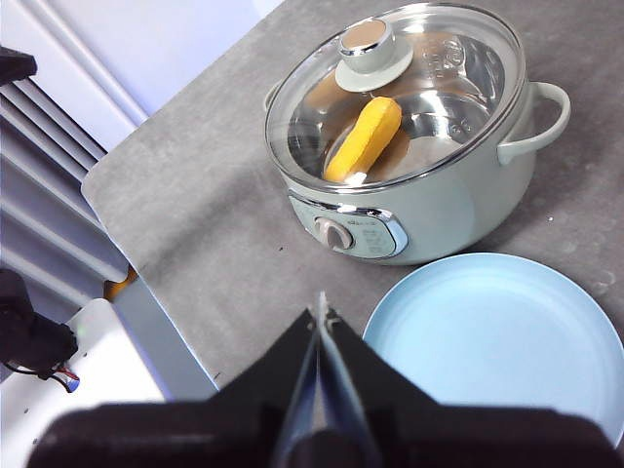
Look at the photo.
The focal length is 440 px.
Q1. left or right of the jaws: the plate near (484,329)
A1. Right.

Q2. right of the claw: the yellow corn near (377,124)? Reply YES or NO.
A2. YES.

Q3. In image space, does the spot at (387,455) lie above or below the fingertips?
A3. Below.

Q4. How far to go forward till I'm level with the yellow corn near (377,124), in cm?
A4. ~35.5 cm.

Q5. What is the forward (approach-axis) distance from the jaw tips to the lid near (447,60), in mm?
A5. ~373 mm.

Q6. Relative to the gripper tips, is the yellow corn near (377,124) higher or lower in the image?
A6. Higher.

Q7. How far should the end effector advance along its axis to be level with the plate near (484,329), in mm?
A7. ~205 mm.

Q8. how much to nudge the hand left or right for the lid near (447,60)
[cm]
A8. 13.2 cm right.

